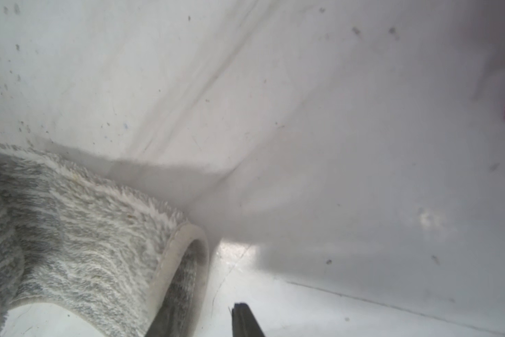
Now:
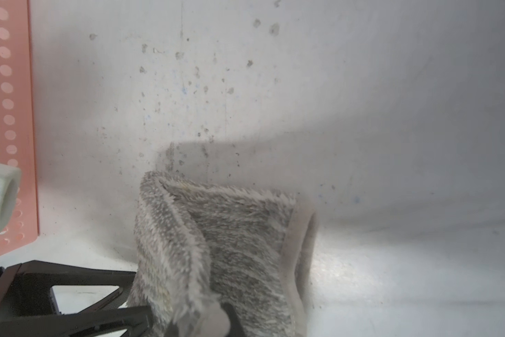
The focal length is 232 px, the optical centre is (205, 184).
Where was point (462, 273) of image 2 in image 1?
[209, 150]
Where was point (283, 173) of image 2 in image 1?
[76, 130]
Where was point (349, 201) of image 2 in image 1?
[122, 130]
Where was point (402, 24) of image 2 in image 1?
out of view
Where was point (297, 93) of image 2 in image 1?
[51, 54]
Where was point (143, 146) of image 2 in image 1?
out of view
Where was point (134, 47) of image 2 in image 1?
out of view
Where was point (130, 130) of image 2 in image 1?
out of view
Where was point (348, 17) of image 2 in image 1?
out of view
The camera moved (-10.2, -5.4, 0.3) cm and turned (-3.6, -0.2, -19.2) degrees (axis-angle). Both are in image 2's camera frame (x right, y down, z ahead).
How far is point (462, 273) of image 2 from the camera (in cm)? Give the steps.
In image 1: (209, 150)
Lens distortion: small, but non-square pixels can throw off triangulation
Depth ≈ 9.9 cm
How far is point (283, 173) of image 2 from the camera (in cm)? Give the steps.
In image 1: (76, 130)
Lens distortion: small
Without the rotation = (76, 130) rotated by (3.6, 0.2, 19.2) degrees = (102, 74)
Shift in x = 102 − 283 = -181 px
Pixels from centre = 102 − 205 = -103 px
Depth = (focal length × move right − pixels from centre × move ahead) ÷ shift = (232 × (-10.2) − (-103) × 0.3) ÷ (-181) = (-2366.4 − (-30.9)) ÷ (-181) = -2335.5 ÷ (-181) = 12.9 cm
